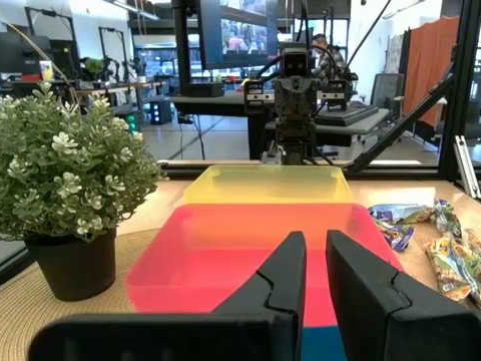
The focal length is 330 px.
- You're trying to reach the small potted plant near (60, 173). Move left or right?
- Left
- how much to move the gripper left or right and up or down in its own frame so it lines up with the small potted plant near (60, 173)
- 216 millimeters to the left, then 37 millimeters down
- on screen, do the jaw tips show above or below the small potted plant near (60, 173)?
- Below
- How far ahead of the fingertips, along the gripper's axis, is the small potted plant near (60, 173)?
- Roughly 185 millimeters
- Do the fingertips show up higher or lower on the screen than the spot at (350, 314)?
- Higher
